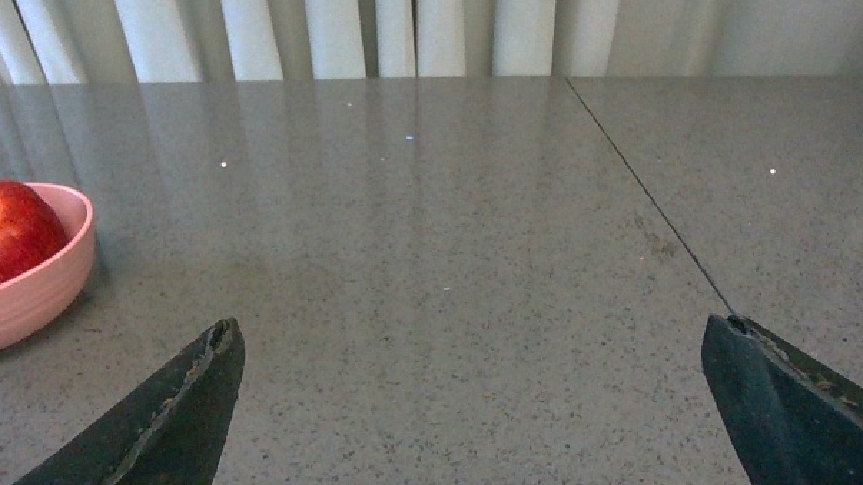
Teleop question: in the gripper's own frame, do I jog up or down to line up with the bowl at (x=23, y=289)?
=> down
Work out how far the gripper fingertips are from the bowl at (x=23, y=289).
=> 27.7 cm
